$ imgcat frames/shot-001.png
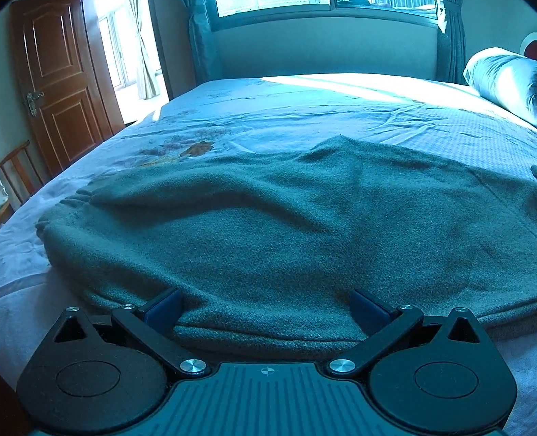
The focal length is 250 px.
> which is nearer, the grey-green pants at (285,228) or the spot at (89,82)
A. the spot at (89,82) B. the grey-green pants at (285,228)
B
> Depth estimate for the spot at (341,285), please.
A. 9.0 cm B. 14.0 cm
B
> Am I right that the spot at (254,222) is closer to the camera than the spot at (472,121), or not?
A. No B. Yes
B
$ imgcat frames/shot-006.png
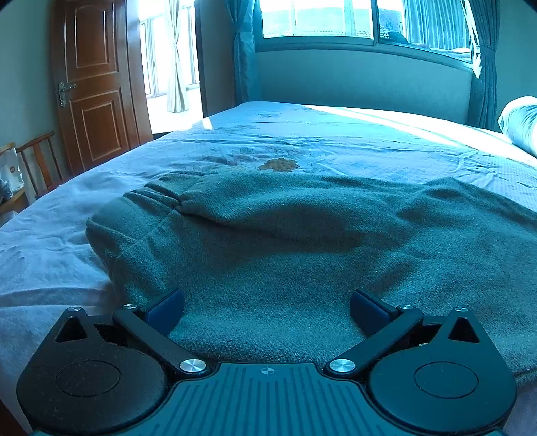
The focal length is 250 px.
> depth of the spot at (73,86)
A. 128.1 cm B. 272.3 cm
A
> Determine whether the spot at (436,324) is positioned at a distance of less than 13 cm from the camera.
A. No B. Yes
B
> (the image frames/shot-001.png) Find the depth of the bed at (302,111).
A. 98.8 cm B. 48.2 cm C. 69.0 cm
B
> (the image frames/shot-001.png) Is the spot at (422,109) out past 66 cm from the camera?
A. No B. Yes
A
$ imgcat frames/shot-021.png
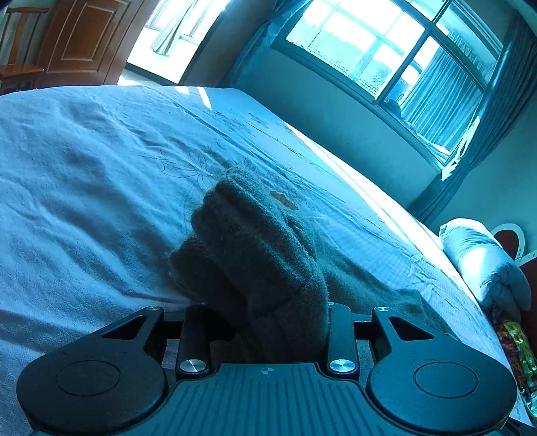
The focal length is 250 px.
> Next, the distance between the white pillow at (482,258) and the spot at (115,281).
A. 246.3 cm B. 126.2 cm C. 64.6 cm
B
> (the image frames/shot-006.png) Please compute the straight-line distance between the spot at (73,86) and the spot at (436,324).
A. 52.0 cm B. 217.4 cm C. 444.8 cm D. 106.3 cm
B
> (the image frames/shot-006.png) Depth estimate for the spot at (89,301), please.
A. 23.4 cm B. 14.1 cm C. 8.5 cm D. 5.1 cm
B
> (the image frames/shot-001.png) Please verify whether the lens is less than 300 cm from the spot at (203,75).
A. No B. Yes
B
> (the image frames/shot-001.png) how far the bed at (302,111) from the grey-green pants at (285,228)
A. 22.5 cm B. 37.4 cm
B
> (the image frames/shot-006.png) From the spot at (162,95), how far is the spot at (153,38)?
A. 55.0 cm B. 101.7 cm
B
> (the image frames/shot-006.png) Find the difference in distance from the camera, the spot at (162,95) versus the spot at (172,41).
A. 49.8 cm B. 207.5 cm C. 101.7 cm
A
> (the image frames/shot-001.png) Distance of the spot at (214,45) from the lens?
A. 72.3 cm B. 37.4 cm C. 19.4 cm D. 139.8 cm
D
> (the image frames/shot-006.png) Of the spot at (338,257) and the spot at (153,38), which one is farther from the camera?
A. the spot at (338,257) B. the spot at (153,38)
B
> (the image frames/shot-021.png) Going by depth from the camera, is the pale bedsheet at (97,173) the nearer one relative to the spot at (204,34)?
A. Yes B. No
A
